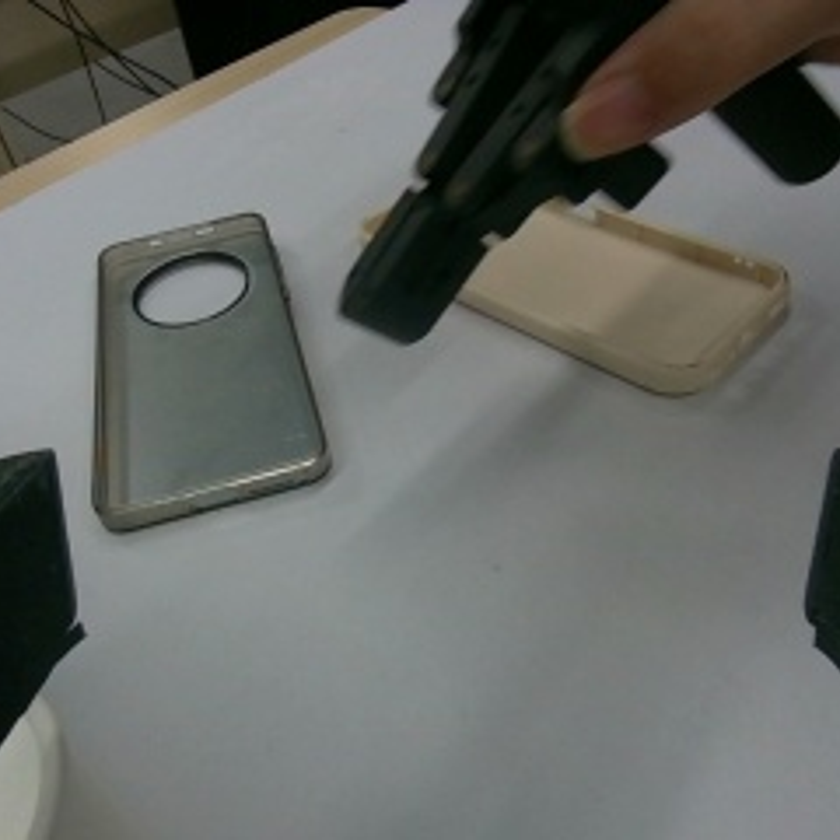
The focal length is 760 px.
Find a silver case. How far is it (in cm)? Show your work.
Location: (211, 439)
Endpoints: (99, 393), (296, 344)
Apparent size = sqrt((296 - 99)^2 + (393 - 344)^2) = 203 px
Physical size ≈ 8.0 cm
Depth = focal length * physical size / apparent size = 760 * 8.0 / 203 = 30.0 cm
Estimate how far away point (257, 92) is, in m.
0.51
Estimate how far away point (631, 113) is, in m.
0.16
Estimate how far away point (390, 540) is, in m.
0.23
